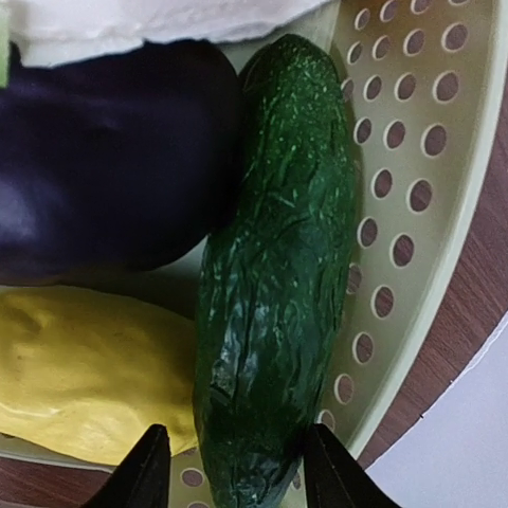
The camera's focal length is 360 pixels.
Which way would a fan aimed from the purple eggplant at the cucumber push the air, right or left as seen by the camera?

Right.

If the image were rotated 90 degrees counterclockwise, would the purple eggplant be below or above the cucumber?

Below.

